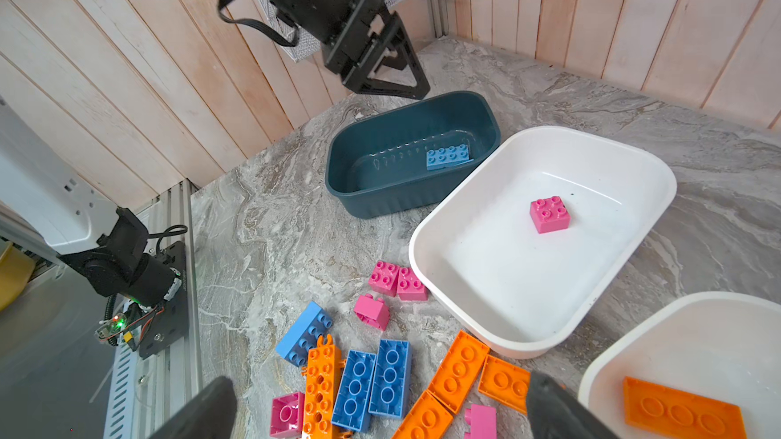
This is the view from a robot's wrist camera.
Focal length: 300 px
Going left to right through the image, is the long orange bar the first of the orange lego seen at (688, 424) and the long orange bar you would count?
yes
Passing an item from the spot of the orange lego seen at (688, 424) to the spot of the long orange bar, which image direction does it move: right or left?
left
